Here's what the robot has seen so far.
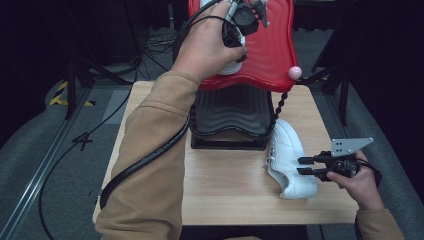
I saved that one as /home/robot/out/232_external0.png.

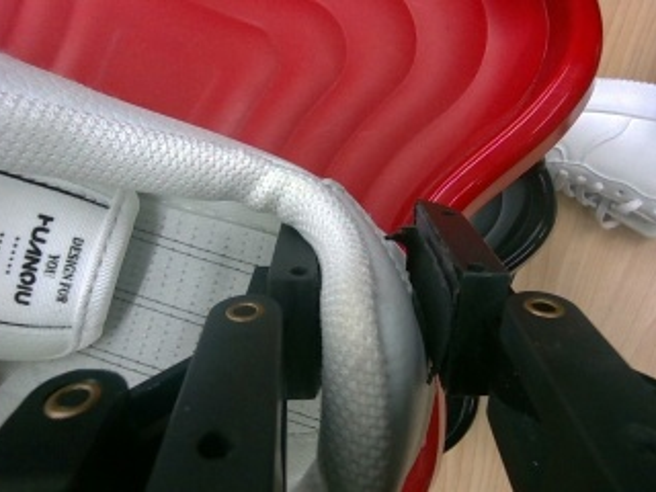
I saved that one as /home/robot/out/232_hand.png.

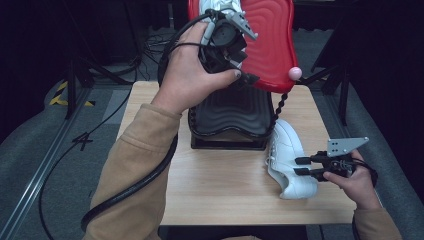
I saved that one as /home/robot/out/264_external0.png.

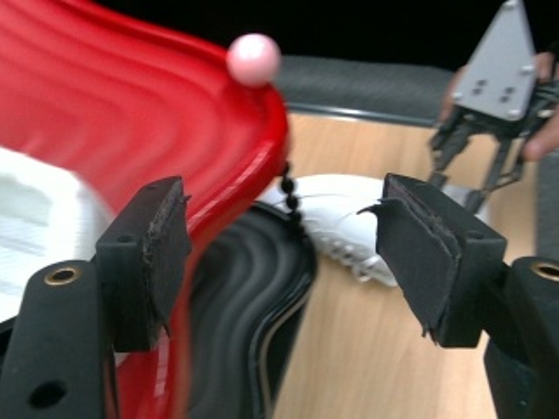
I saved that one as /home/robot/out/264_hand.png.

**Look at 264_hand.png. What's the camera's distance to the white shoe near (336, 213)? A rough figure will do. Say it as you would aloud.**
Four hundred forty-eight millimetres

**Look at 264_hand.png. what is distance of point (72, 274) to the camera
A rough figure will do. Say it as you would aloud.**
Seventy-two millimetres

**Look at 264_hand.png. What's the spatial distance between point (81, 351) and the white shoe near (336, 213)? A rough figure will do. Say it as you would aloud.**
Four hundred six millimetres

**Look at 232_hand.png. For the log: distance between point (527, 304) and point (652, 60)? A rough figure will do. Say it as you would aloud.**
Five hundred three millimetres

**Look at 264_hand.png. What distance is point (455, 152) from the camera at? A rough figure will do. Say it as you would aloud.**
Three hundred eighty-two millimetres

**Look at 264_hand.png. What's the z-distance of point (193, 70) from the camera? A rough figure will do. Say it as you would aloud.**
Two hundred forty-six millimetres

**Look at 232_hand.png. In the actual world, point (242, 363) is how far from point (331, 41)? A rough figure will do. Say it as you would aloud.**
One hundred sixty-one millimetres

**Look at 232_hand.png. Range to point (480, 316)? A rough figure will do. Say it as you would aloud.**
Eighty millimetres

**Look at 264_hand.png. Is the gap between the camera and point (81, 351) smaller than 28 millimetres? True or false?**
False

